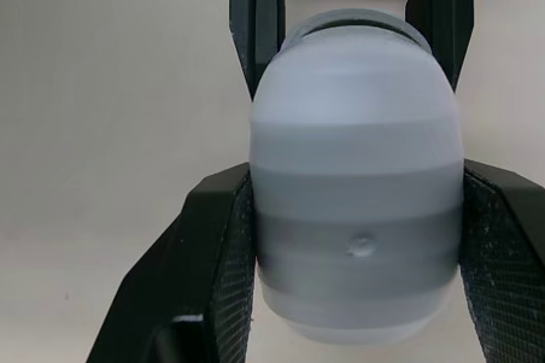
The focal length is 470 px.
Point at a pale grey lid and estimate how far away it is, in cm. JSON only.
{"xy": [355, 203], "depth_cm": 7.9}
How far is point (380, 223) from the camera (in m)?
0.080
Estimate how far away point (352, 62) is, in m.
0.082
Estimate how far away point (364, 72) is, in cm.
8.1
